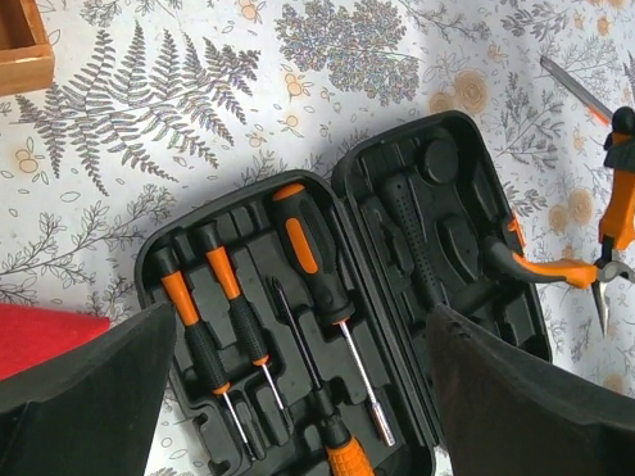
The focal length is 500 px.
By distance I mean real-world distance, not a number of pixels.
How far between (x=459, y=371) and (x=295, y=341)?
0.215m

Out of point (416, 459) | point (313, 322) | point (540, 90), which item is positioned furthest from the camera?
point (540, 90)

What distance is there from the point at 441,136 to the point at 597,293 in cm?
16.6

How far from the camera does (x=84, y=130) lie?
29.0cm

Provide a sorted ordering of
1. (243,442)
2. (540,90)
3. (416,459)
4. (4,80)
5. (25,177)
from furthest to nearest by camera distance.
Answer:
1. (540,90)
2. (416,459)
3. (243,442)
4. (25,177)
5. (4,80)

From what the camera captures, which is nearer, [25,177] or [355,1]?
[25,177]

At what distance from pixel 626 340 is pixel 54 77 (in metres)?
0.596

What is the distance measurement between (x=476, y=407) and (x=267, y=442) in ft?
0.788

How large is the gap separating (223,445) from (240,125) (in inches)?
8.02

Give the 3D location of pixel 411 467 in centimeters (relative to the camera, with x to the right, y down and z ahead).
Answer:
(7.1, 17.3, 37.1)

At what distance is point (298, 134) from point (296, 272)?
0.331 feet

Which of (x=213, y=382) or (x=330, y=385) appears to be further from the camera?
(x=330, y=385)

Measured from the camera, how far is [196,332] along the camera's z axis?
288 millimetres

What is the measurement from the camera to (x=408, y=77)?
41.3cm

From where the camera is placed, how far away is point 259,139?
1.130 feet

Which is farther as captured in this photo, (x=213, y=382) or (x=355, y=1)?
(x=355, y=1)

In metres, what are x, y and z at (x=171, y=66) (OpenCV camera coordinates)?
(-0.093, -0.109, 0.317)

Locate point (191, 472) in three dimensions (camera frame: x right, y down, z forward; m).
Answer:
(-0.079, 0.148, 0.308)

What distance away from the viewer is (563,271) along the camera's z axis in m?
0.315

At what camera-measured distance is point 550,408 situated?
0.074 meters

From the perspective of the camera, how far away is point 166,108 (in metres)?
0.314

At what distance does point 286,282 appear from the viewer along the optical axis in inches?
12.95

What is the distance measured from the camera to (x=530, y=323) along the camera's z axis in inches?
16.84
